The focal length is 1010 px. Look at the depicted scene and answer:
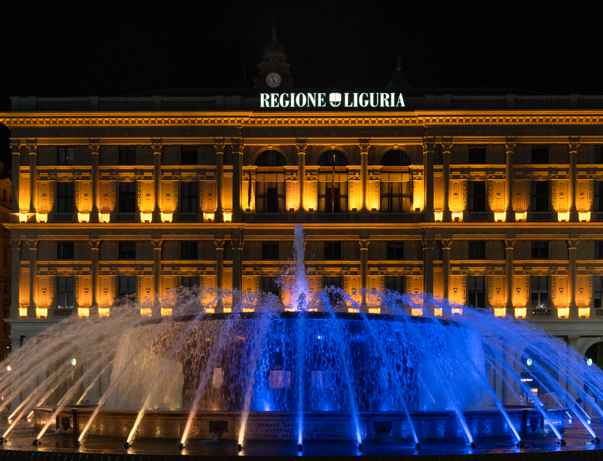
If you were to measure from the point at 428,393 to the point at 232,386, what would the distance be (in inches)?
209

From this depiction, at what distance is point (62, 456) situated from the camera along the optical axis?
55.9 feet

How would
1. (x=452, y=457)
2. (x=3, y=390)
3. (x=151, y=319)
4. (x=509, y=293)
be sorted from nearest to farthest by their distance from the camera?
(x=452, y=457)
(x=151, y=319)
(x=3, y=390)
(x=509, y=293)

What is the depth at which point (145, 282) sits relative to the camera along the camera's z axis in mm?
62333

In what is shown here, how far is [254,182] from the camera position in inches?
2501

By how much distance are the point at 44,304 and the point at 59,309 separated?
100 cm

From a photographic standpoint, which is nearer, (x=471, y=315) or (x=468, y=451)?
(x=468, y=451)

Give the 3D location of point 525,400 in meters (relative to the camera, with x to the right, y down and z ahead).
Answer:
(10.45, 7.89, 47.37)

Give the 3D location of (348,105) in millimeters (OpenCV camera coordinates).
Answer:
(2892, -7674, 62198)

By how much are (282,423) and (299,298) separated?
9484 mm

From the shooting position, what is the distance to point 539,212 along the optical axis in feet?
204

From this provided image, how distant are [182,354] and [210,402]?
68.2 inches

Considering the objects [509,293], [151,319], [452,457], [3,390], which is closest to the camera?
[452,457]

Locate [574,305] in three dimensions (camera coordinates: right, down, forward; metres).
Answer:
(16.54, 4.56, 61.41)

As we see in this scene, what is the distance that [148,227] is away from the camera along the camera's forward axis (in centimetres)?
6224

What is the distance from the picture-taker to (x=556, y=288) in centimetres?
6160

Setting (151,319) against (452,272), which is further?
(452,272)

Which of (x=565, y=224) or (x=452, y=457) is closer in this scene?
(x=452, y=457)

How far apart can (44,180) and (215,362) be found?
42.5 meters

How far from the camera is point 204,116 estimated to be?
2446 inches

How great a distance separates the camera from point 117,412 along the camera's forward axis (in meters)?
21.6

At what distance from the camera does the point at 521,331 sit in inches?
1115

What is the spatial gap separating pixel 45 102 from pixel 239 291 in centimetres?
1955
